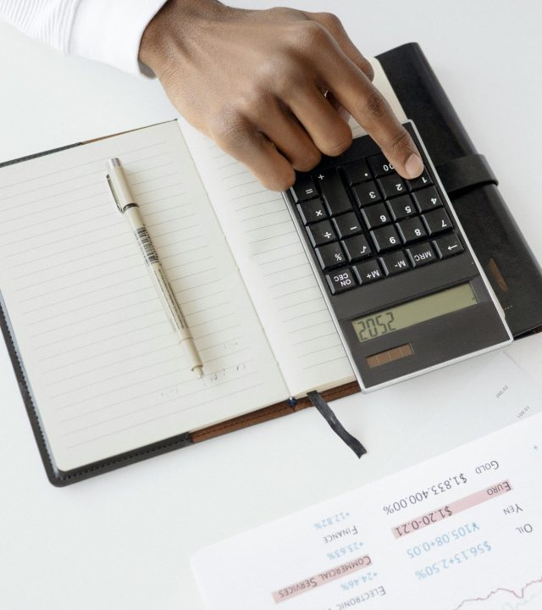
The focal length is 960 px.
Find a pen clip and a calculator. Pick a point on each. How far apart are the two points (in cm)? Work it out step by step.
Pen clip: at (113, 192), depth ~ 60.5 cm
Calculator: at (395, 266), depth ~ 58.8 cm
Difference in the image plane ~ 18.0 cm
Depth difference = 60.5 - 58.8 = 1.7 cm
Total distance = sqrt(difference in the image plane**2 + depth difference**2) = sqrt(18.0**2 + 1.7**2) = 18.1 cm
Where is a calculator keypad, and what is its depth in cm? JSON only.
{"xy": [373, 221], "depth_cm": 59.4}
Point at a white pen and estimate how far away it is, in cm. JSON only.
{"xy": [152, 261], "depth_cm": 58.8}
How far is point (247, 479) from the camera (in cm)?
57.7
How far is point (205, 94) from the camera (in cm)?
59.6
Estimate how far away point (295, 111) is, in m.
0.580
